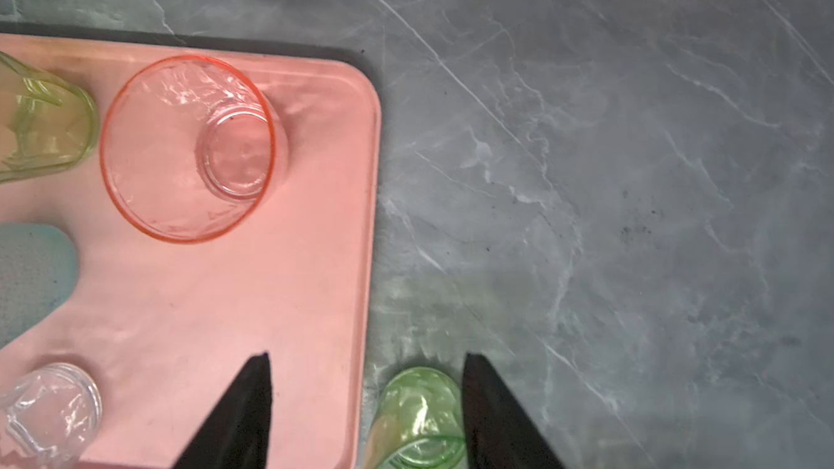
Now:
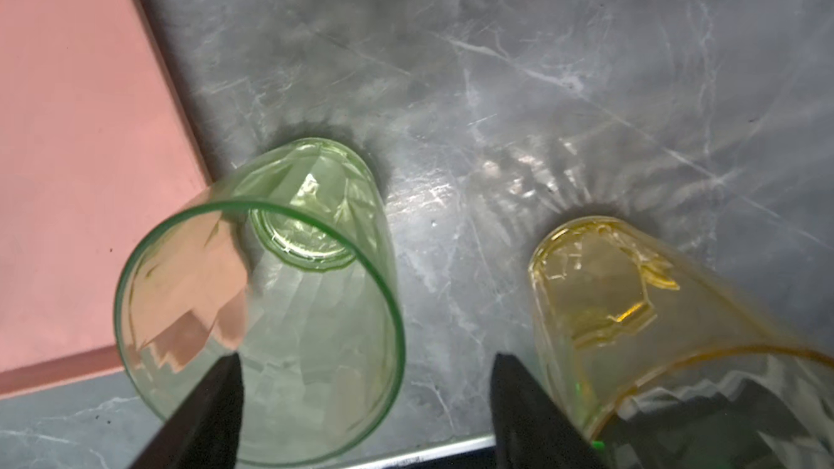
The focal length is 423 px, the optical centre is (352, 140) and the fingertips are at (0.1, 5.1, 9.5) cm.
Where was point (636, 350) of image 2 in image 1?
out of view
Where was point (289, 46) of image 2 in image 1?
[445, 305]
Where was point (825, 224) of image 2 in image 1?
out of view
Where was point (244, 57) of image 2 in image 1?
[414, 299]
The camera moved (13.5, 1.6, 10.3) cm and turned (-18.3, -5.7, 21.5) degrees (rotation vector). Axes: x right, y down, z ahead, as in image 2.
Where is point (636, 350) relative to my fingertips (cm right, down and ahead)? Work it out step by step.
In image 1: out of view, so can't triangulate
Estimated depth ≈ 11.9 cm
Right of the camera ≈ 8.0 cm
Down from the camera ≈ 5.5 cm
Offset = (right, down, depth) − fingertips = (8.0, 5.5, 11.9) − (0.1, 5.1, 9.5) = (7.9, 0.4, 2.4) cm
If I closed now, would that point be between the fingertips? no
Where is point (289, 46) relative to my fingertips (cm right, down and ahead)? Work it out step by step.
In image 1: (445, 305)
Lens distortion: small
With the camera's turn undone = (445, 305) rotated by (18.3, 5.7, -21.5) degrees = (512, 117)
Disparity in x = 512 − 289 = 223 px
Pixels from centre = 512 − 352 = 160 px
Depth = (focal length × move right − pixels from centre × move ahead) ÷ disparity = (423 × 13.5 − 160 × 10.3) ÷ 223 = (5710.5 − 1648) ÷ 223 = 4062.5 ÷ 223 = 18.2 cm
Right of the camera ≈ -2.7 cm
Down from the camera ≈ -3.8 cm
Offset = (right, down, depth) − fingertips = (-2.7, -3.8, 18.2) − (0.1, 5.1, 9.5) = (-2.8, -8.9, 8.7) cm
If I closed now, would that point be between the fingertips? no
